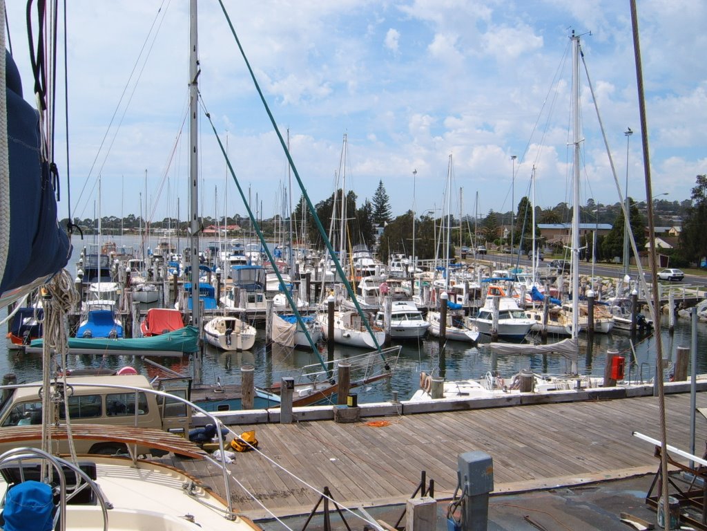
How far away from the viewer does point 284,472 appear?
32.9 ft

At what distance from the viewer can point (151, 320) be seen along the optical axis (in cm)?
3234

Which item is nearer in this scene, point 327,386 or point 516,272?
point 327,386

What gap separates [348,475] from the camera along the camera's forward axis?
33.1ft

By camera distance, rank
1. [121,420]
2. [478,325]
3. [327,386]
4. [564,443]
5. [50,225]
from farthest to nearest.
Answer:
1. [478,325]
2. [327,386]
3. [564,443]
4. [121,420]
5. [50,225]

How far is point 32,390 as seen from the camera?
9.54 m

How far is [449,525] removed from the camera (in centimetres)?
724

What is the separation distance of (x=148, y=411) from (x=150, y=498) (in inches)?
180

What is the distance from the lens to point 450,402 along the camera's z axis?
14.0 metres

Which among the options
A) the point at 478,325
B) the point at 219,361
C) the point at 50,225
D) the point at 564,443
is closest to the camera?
the point at 50,225

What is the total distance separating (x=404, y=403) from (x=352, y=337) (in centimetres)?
2184

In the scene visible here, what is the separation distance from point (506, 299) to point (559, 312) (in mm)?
3772

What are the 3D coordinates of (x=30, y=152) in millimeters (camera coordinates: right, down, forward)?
(-1717, -599, 3146)

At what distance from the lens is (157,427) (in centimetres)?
1046

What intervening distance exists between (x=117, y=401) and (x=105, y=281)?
46.3 metres

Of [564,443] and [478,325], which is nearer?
[564,443]

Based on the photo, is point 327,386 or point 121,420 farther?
point 327,386

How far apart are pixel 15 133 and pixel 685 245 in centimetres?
8309

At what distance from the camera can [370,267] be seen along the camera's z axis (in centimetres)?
5828

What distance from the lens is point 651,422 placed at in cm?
1341

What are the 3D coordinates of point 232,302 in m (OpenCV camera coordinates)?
(-8.54, 2.60, 41.78)

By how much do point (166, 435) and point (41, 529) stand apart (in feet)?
13.5

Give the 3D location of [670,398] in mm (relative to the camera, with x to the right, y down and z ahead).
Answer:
(8315, 3483, 15531)
